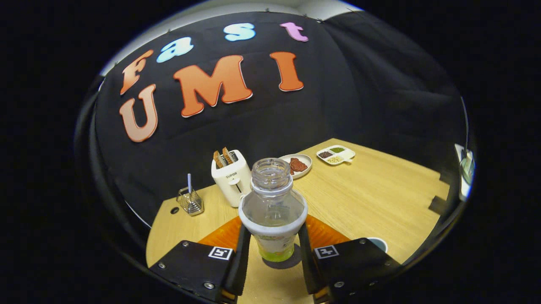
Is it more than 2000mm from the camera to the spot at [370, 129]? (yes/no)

No.

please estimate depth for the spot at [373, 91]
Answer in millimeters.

About 747mm.

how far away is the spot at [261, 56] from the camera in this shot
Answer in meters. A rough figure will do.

Approximately 0.56m.

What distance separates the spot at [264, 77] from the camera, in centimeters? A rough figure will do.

Its depth is about 61cm.

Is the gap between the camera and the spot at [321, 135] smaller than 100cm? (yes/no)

Yes.

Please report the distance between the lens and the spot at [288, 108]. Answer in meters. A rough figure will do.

Maybe 0.71m.

